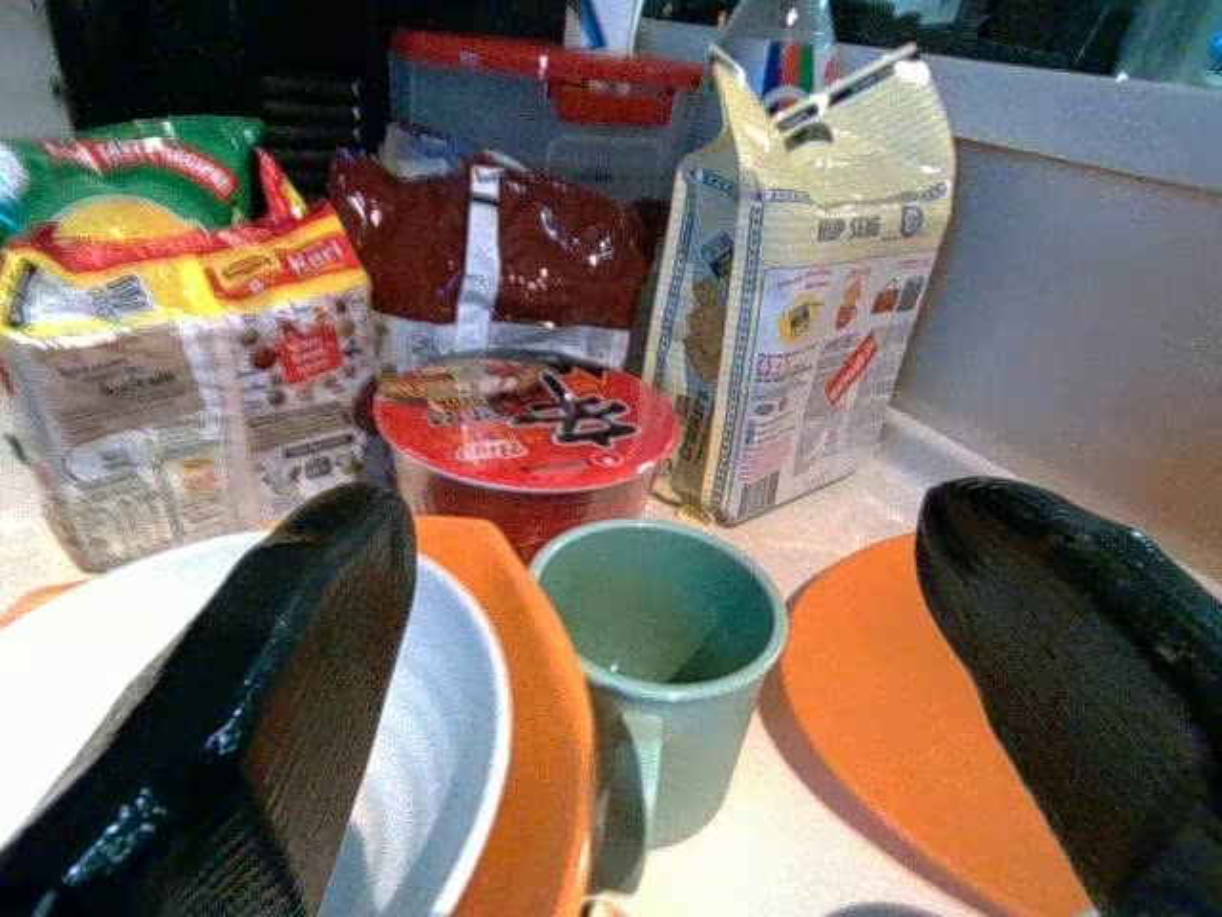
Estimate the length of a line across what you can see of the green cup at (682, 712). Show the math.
Physical span ≈ 10.6 cm
Opposite edges: (645, 521), (705, 826)
Span in pixels = √((705 - 645)² + (826 - 521)²) = 311 px
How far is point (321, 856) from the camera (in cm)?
7.2
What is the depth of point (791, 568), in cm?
40.0
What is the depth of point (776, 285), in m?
0.360
